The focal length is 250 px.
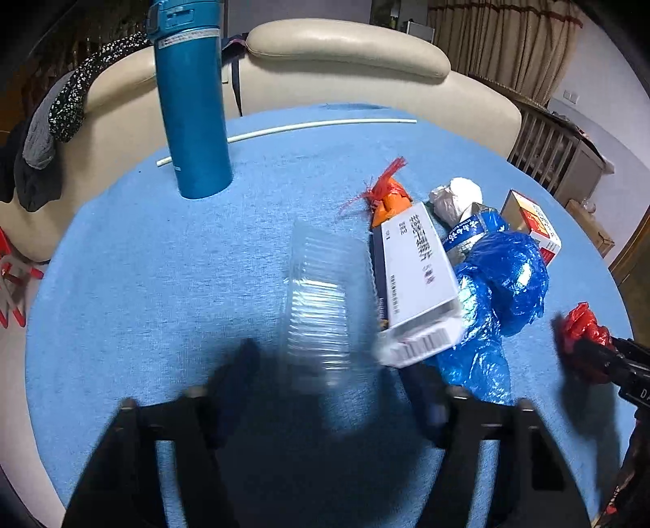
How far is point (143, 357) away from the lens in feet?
0.398

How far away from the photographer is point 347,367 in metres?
0.133

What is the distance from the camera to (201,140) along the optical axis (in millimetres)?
186

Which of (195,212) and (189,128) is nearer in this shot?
(189,128)

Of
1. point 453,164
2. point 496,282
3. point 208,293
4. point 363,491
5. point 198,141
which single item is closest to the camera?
point 363,491

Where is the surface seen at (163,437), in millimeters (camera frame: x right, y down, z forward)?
(-52, 51, 55)

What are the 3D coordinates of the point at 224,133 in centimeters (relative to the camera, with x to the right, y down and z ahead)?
(-10.0, -14.5, 20.4)

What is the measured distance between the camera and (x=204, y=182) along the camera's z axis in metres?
0.217

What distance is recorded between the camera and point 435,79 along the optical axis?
1.500 feet

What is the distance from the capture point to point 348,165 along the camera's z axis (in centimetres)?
28.9

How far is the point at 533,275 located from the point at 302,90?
611 mm

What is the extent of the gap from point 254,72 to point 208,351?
0.614 metres

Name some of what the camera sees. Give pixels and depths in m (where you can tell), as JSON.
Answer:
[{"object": "clear plastic tray", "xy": [321, 297]}, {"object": "blue bag", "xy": [503, 280], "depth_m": 0.112}]

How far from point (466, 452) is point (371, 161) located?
1.071ft

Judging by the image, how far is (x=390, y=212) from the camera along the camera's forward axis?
191 millimetres

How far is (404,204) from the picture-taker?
0.637ft

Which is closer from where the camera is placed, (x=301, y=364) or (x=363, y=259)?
(x=301, y=364)

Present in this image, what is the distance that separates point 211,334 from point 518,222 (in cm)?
28.4
